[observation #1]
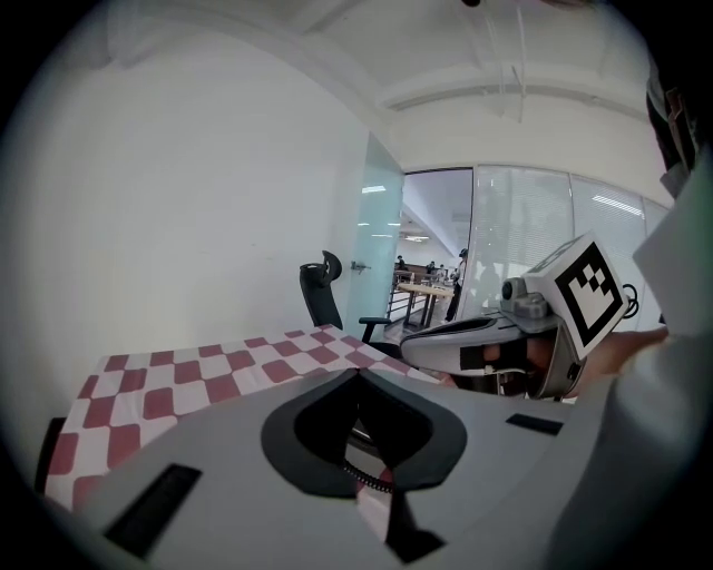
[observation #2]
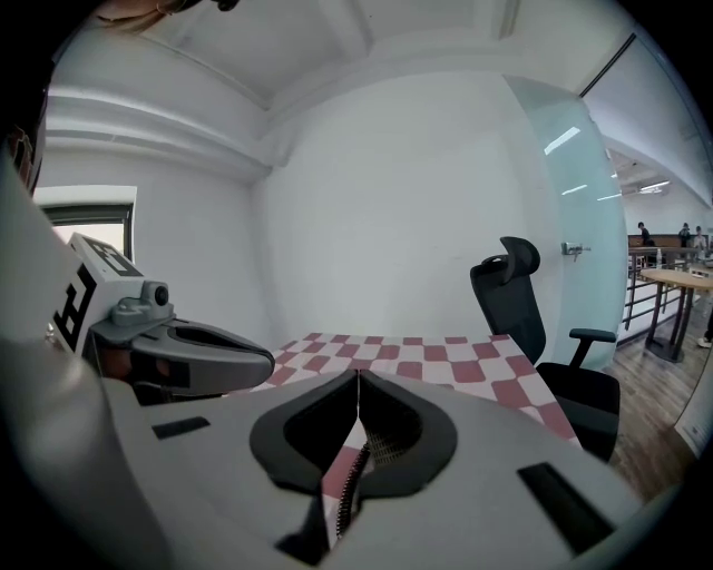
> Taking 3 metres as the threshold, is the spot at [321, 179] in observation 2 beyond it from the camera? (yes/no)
No
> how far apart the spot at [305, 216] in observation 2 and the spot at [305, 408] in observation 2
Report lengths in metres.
distance from the spot at [305, 216] in observation 2 to the spot at [305, 408] in observation 2 is roughly 1.37 metres
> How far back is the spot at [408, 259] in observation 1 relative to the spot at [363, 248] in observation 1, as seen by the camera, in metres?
Relative to the spot at [363, 248] in observation 1, the spot at [408, 259] in observation 1 is further back by 1.90 metres.
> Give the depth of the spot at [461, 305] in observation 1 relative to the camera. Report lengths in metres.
From the lens, the spot at [461, 305] in observation 1 is about 1.70 metres away.
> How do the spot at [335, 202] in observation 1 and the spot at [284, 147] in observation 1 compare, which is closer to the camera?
Comparing the spot at [335, 202] in observation 1 with the spot at [284, 147] in observation 1, the nearer to the camera is the spot at [284, 147] in observation 1.
